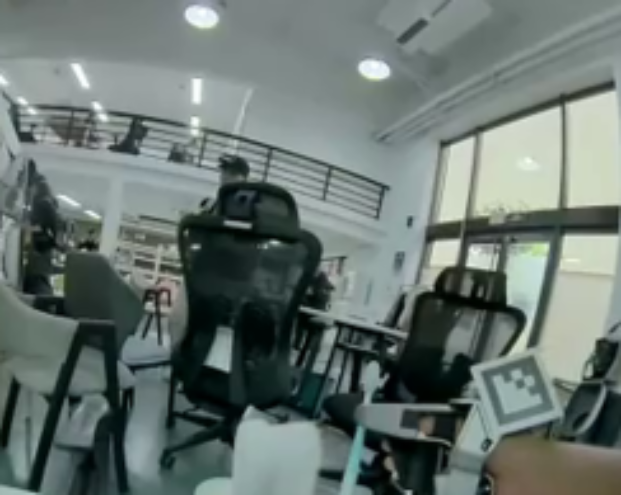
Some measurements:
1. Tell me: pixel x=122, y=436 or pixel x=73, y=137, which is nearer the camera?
pixel x=122, y=436
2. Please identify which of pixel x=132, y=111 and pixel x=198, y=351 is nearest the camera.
pixel x=198, y=351
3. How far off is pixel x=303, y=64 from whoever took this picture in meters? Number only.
6.12
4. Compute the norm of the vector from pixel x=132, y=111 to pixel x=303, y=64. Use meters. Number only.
3.28
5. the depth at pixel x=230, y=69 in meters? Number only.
5.96
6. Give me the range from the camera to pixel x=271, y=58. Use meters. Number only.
5.95
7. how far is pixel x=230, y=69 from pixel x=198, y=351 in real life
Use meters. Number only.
6.25
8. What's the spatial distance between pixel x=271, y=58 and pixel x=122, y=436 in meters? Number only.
6.61
